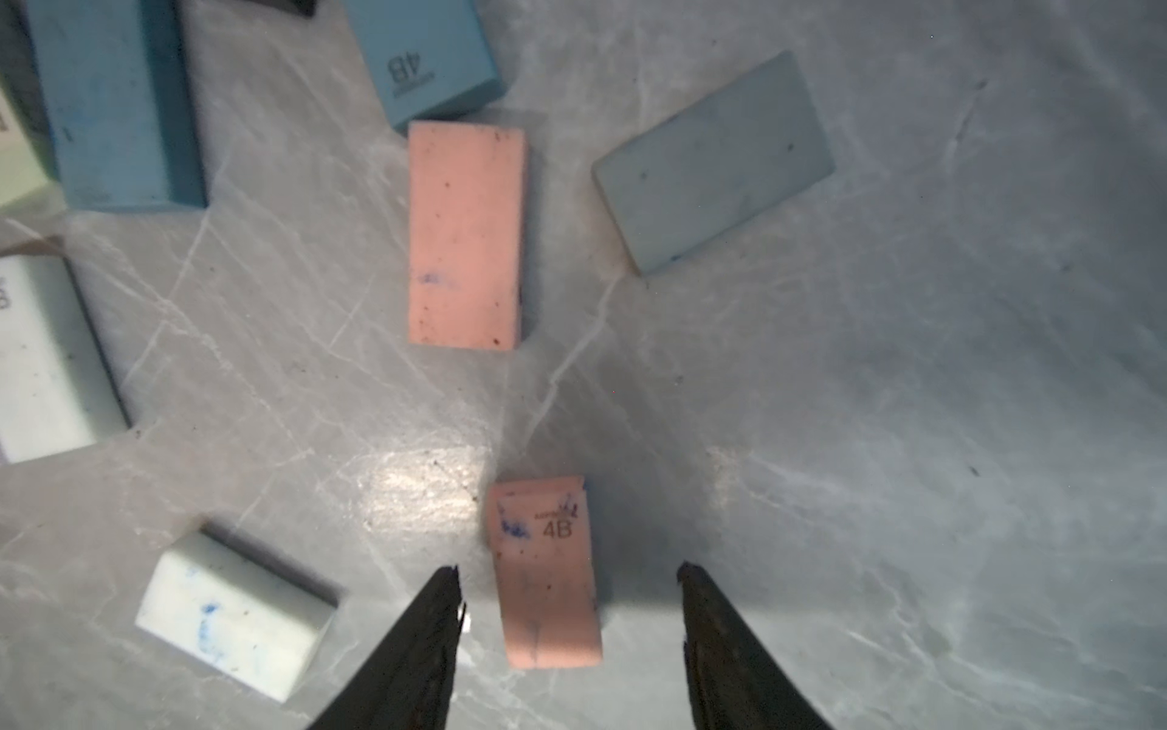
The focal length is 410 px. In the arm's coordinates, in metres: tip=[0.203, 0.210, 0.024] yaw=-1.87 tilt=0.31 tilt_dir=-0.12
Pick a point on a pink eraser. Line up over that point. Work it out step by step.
Pink eraser: at (549, 588)
Where the gripper would land: (574, 573)
Error right in the picture ≈ -0.007 m
Error up in the picture ≈ -0.004 m
Picture right, in the arm's axes = (cos(yaw), sin(yaw)) = (cos(-1.87), sin(-1.87)) = (-0.295, -0.956)
Picture up, in the arm's axes = (-sin(yaw), cos(yaw)) = (0.956, -0.295)
Move = error right × picture right + error up × picture up = -0.007 × (-0.295, -0.956) + (-0.004) × (0.956, -0.295) = (-0.002, 0.008) m
Goal = tip + move = (0.203, 0.210) + (-0.002, 0.008) = (0.201, 0.218) m
Distance to move = √((-0.002)² + 0.008²) = 0.008 m
Lined up already (within 0.02 m)? 0.008 < 0.02, so yes
